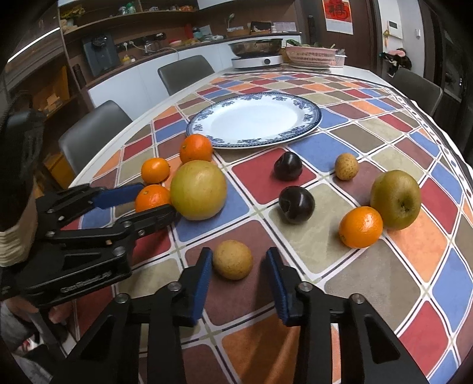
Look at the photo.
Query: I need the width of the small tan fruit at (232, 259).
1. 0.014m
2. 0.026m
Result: 2
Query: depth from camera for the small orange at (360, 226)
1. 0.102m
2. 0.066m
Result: 1
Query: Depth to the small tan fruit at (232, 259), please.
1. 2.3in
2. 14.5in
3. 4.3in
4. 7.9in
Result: 3
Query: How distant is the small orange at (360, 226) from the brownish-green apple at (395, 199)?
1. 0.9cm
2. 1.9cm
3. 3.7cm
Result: 3
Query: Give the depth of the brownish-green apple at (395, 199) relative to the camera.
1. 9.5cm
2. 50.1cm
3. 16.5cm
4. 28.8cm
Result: 1
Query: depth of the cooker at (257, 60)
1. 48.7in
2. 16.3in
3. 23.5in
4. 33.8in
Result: 3
